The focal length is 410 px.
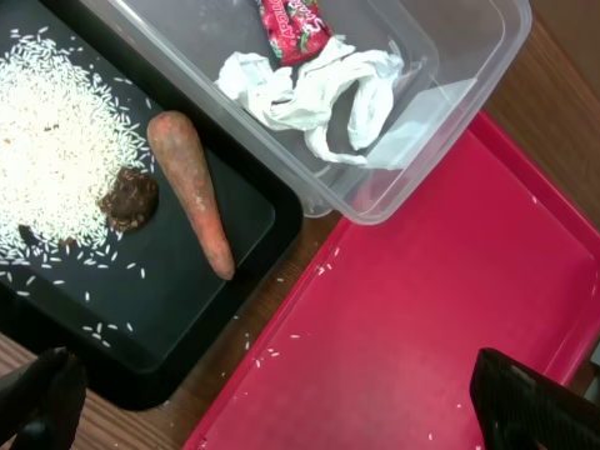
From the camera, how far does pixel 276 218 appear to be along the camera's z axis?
0.323 metres

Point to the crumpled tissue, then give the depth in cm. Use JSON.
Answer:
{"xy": [315, 88], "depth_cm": 30.2}

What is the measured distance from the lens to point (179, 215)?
0.301 metres

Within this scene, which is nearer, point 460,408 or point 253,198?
point 253,198

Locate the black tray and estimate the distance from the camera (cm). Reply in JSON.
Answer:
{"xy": [239, 263], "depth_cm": 31.9}

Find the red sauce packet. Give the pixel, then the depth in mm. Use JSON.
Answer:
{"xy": [293, 25], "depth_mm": 307}

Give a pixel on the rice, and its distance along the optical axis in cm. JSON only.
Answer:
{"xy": [15, 138], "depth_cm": 26.3}

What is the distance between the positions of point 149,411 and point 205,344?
0.073 m

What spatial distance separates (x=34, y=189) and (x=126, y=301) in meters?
0.101

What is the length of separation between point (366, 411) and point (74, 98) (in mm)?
345

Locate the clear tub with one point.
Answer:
[465, 88]

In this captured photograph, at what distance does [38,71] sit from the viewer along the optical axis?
266 mm

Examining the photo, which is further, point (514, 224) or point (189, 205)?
point (514, 224)

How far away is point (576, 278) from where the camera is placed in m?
0.430

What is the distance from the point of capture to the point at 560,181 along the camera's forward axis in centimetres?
42.1

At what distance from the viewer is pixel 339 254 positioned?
0.344 m

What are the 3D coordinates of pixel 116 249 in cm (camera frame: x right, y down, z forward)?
(-13.4, 1.8, 28.8)

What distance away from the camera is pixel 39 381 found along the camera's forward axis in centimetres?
7.6

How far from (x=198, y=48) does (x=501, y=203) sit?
12.00 inches

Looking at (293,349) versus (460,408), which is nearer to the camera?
(293,349)

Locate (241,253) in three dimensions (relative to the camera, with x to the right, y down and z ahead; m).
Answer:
(-0.046, 0.022, 0.319)

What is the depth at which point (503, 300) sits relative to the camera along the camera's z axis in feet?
1.315

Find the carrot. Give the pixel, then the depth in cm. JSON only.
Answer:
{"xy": [193, 188], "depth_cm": 27.6}
